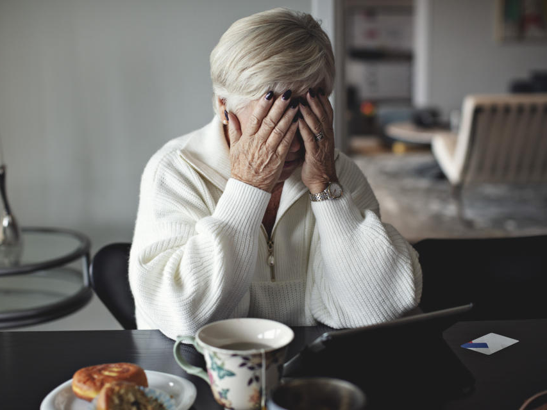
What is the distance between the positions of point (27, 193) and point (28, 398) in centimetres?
162

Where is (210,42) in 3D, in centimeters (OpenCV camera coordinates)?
(-22, -57, 195)

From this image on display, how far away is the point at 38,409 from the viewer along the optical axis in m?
0.63

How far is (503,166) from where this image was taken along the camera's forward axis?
4115 mm

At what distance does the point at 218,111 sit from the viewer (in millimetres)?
1112

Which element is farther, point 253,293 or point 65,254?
point 65,254

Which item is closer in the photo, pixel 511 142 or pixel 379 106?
pixel 511 142

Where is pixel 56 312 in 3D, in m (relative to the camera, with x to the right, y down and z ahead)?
(-0.62, 0.30, 1.57)

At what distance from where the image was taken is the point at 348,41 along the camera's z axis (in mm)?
9408

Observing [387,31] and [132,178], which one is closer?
[132,178]

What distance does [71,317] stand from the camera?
2.16 meters

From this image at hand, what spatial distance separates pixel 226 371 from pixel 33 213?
6.01 ft

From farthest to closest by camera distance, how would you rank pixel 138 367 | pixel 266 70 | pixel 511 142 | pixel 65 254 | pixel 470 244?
pixel 511 142
pixel 65 254
pixel 470 244
pixel 266 70
pixel 138 367

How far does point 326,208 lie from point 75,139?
1.35m

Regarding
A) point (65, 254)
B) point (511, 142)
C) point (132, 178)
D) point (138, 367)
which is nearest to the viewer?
point (138, 367)

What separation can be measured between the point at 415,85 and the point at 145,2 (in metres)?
7.56

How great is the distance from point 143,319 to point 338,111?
112 cm

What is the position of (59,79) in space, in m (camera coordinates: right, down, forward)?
(-0.78, -0.46, 2.01)

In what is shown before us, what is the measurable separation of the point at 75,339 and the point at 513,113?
3.71 m

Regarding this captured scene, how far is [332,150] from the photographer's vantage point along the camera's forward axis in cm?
108

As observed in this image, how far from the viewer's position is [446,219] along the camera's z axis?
4100mm

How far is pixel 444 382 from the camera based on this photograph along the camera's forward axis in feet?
2.27

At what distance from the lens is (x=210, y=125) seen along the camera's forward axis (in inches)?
46.4
